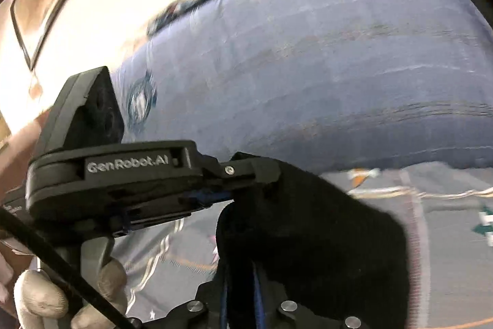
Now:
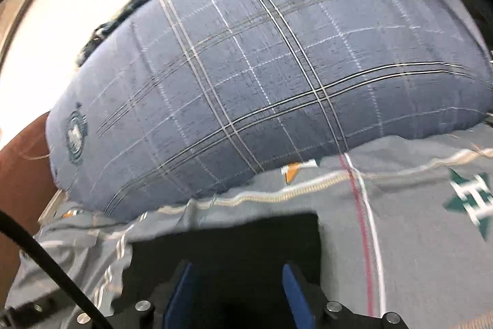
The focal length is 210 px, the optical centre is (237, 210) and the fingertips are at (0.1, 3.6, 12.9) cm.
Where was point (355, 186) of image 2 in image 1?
[412, 200]
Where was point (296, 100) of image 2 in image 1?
[368, 116]
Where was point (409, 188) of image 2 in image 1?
[449, 210]
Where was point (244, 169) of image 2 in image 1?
[315, 166]
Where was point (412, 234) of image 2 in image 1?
[447, 246]
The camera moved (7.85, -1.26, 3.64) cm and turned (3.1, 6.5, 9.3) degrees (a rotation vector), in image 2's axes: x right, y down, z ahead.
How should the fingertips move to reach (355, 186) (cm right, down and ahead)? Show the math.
Match in image 1: (412, 200)
Lens distortion: too large to triangulate
Depth by eye ~ 21.3 cm
Right of the camera ~ 13.6 cm
Down from the camera ~ -2.8 cm
Offset = (right, down, depth) - fingertips = (13.6, -2.8, 21.3) - (0.1, 3.6, 12.9) = (13.5, -6.4, 8.4) cm
If I closed now, would that point be between the fingertips? no
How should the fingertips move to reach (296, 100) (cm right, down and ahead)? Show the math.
Match in image 1: (368, 116)
Lens distortion: too large to triangulate
Depth by eye ~ 27.8 cm
Right of the camera ~ 8.9 cm
Down from the camera ~ -16.6 cm
Offset = (right, down, depth) - fingertips = (8.9, -16.6, 27.8) - (0.1, 3.6, 12.9) = (8.8, -20.2, 14.9) cm
If I closed now, would that point be between the fingertips? no
